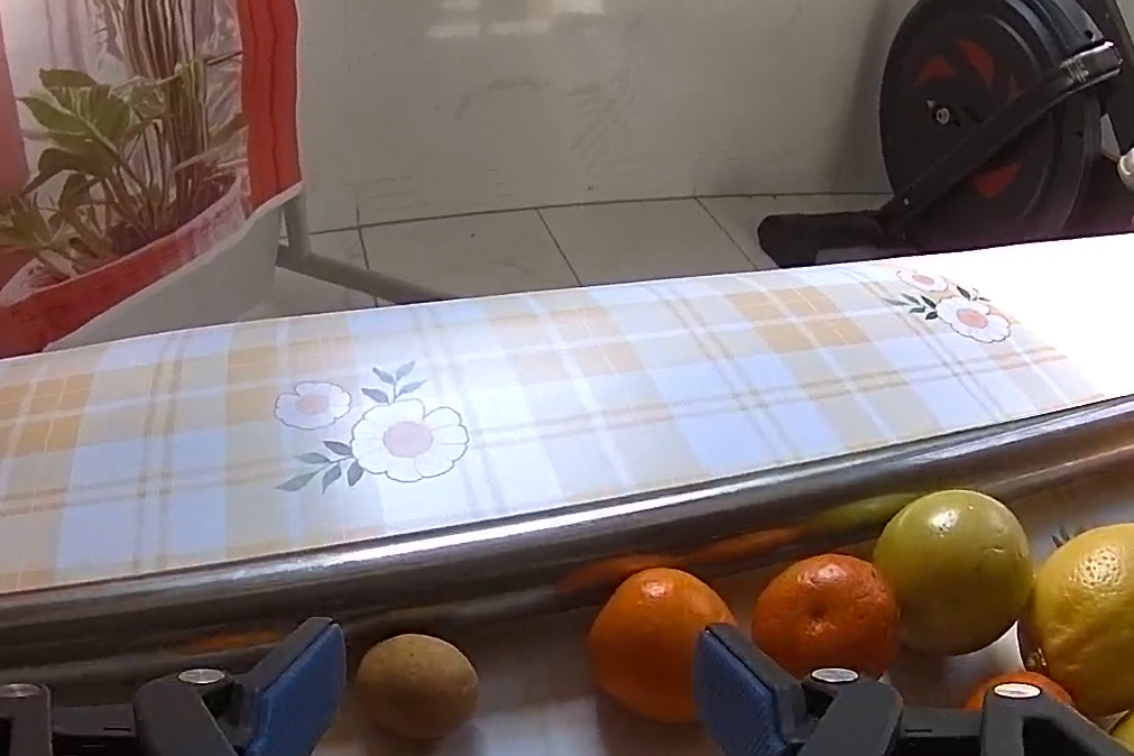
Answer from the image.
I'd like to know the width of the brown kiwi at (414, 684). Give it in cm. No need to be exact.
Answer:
About 3 cm.
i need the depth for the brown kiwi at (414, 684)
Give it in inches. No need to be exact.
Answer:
About 8 in.
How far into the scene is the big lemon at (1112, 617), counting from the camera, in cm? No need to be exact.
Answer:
About 18 cm.
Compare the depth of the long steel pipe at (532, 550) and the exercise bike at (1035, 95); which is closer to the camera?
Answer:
The long steel pipe.
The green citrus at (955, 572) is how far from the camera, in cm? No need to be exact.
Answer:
About 20 cm.
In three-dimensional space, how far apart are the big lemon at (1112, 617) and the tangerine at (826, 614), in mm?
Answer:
About 82 mm.
